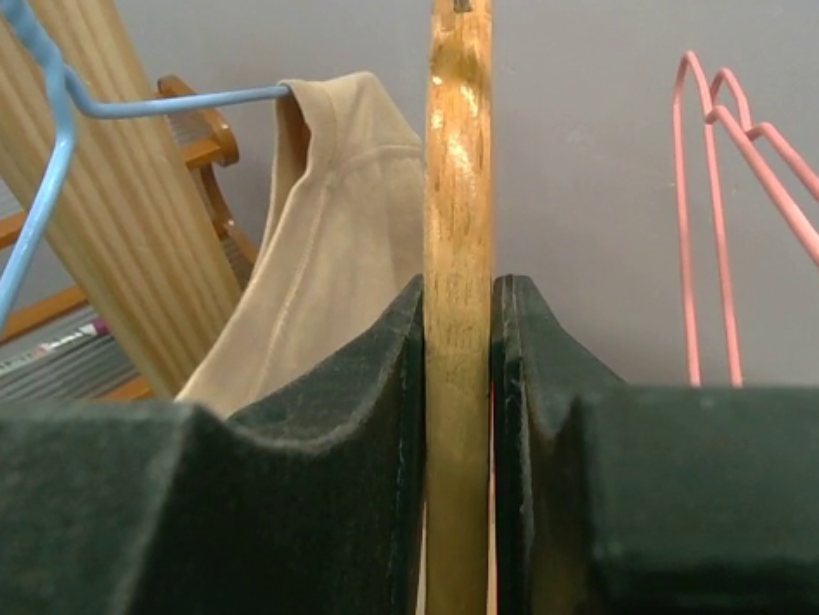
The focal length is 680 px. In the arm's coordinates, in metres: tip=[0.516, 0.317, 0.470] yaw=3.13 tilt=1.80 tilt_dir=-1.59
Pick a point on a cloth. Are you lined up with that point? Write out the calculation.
Cloth: at (322, 238)
Where the gripper would land, going straight down: (469, 287)
Gap right in the image ≈ -0.066 m
Gap up in the image ≈ 0.113 m
Image right, in the arm's axes = (cos(yaw), sin(yaw)) = (cos(3.13), sin(3.13)) = (-1.000, 0.012)
Image up, in the arm's axes = (-sin(yaw), cos(yaw)) = (-0.012, -1.000)
Move = gap right × image right + gap up × image up = -0.066 × (-1.000, 0.012) + 0.113 × (-0.012, -1.000) = (0.065, -0.114) m
Goal = tip + move = (0.516, 0.317) + (0.065, -0.114) = (0.581, 0.203) m
Length of the move = √(0.065² + (-0.114)²) = 0.131 m
Lined up (within 0.02 m)? 0.131 ≥ 0.02, so no
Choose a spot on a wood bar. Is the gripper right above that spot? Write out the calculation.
Wood bar: at (134, 174)
Where the gripper would land, going straight down: (469, 287)
Gap right in the image ≈ -0.117 m
Gap up in the image ≈ 0.086 m
Image right, in the arm's axes = (cos(yaw), sin(yaw)) = (cos(3.13), sin(3.13)) = (-1.000, 0.012)
Image up, in the arm's axes = (-sin(yaw), cos(yaw)) = (-0.012, -1.000)
Move = gap right × image right + gap up × image up = -0.117 × (-1.000, 0.012) + 0.086 × (-0.012, -1.000) = (0.116, -0.087) m
Goal = tip + move = (0.516, 0.317) + (0.116, -0.087) = (0.632, 0.230) m
Length of the move = √(0.116² + (-0.087)²) = 0.145 m
Lined up (within 0.02 m)? 0.145 ≥ 0.02, so no
